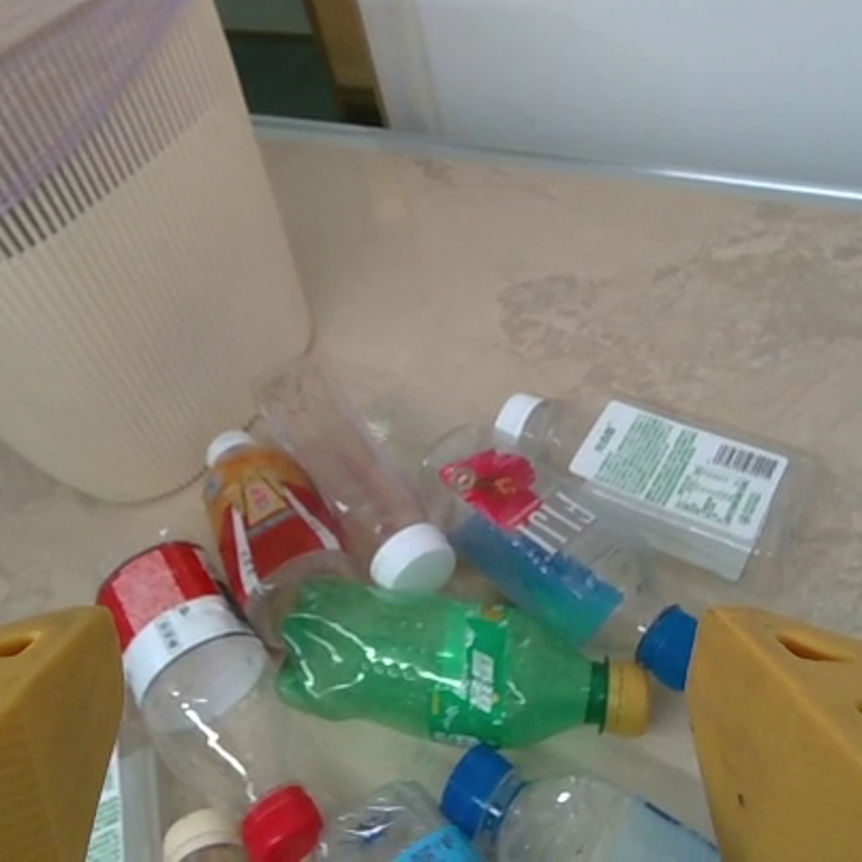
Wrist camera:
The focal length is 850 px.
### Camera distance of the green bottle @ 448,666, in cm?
35.3 cm.

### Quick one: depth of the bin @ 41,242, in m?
I'd estimate 0.388 m.

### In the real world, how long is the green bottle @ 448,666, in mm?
close to 159 mm

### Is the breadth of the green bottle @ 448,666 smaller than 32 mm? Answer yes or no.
No

